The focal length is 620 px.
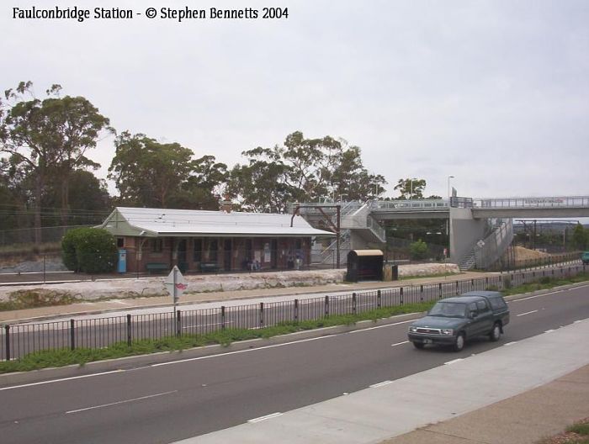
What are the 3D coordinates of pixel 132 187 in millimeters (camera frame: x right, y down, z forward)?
(-19329, -4067, 73438)

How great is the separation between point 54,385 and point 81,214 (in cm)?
6163

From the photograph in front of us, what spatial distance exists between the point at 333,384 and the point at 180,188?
66419mm

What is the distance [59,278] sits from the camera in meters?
34.9

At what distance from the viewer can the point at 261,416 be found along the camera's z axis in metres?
10.5

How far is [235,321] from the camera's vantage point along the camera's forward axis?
22.9 metres

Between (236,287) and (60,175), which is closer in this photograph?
(236,287)

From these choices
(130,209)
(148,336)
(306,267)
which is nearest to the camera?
(148,336)

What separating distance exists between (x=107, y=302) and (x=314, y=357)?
643 inches

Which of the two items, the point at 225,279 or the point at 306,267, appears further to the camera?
the point at 306,267

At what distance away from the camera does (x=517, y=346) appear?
17750 mm

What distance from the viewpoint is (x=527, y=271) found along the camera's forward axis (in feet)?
196

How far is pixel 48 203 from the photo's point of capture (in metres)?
70.0

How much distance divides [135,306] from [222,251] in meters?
17.9

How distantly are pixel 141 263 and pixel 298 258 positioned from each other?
16165mm

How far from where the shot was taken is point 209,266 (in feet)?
144

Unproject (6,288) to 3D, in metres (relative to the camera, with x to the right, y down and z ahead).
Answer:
(-12.70, 2.95, 27.12)

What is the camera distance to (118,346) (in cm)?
1612

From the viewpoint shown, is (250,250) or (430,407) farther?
(250,250)

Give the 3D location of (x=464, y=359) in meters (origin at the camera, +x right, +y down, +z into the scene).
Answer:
(4.36, 3.54, 15.84)

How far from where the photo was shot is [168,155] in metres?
72.4

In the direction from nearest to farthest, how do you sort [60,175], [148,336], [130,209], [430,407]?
[430,407], [148,336], [130,209], [60,175]

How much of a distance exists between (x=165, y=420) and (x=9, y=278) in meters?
28.4
